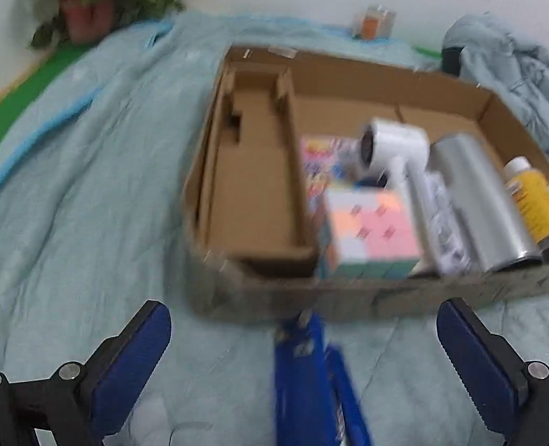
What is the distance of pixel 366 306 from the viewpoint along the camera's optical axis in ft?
0.762

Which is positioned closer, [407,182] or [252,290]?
[252,290]

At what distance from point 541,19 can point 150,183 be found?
141.9 centimetres

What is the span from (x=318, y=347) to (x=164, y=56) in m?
0.614

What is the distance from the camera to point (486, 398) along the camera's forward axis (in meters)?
0.064

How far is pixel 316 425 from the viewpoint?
169mm

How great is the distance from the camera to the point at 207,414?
205 mm

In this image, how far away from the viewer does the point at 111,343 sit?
78 mm

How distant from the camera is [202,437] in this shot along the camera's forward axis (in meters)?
0.192

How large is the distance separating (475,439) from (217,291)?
252 millimetres

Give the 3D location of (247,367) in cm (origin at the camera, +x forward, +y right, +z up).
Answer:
(23.3, -2.2, -11.3)

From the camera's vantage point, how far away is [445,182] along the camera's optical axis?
289 mm

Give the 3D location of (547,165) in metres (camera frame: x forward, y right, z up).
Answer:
(0.333, 0.389, 0.078)

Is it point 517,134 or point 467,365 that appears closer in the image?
point 467,365

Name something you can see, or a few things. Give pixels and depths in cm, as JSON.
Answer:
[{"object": "blue stapler", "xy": [318, 410], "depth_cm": 17.4}, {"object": "grey-blue jacket", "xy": [533, 89], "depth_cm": 46.6}, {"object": "yellow bottle", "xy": [536, 202], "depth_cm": 25.8}, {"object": "white hair dryer", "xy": [389, 147], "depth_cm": 27.9}, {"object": "cardboard box", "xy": [407, 297], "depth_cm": 22.4}, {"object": "colourful booklet", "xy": [320, 163], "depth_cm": 32.6}]

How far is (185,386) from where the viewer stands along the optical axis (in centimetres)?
21.6

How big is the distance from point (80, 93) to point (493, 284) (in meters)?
0.581

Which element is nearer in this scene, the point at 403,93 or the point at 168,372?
the point at 168,372
